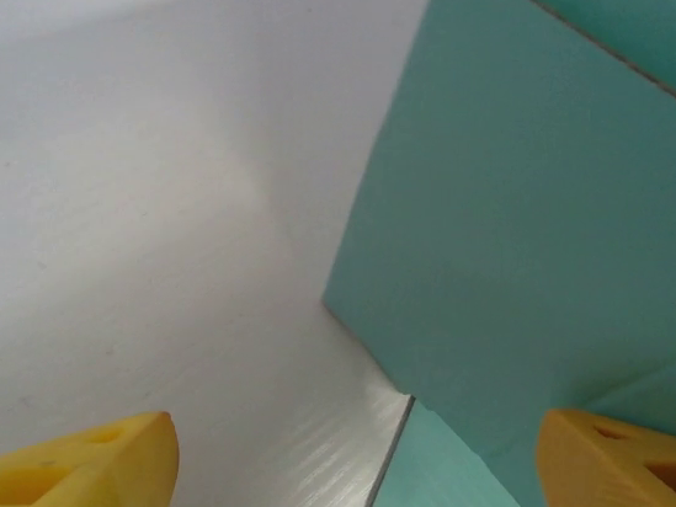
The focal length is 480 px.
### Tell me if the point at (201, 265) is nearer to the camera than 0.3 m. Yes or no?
Yes.

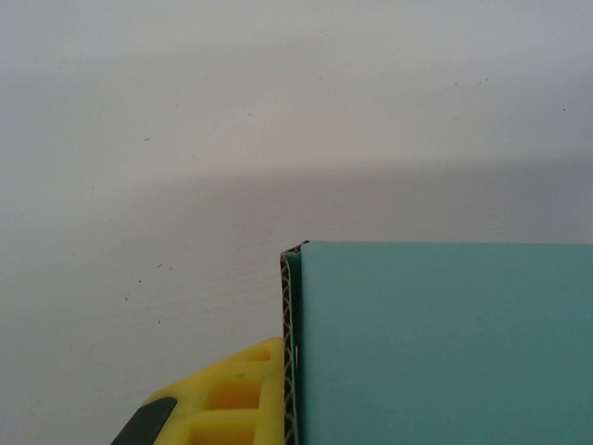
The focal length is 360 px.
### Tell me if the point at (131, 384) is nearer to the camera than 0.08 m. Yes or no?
No.

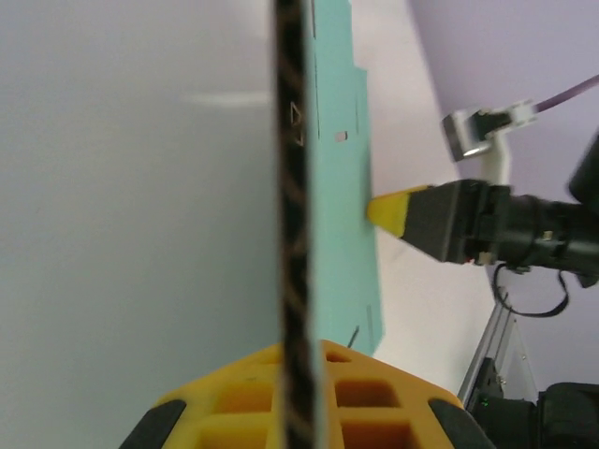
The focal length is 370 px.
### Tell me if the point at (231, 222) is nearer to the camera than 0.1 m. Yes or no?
No.

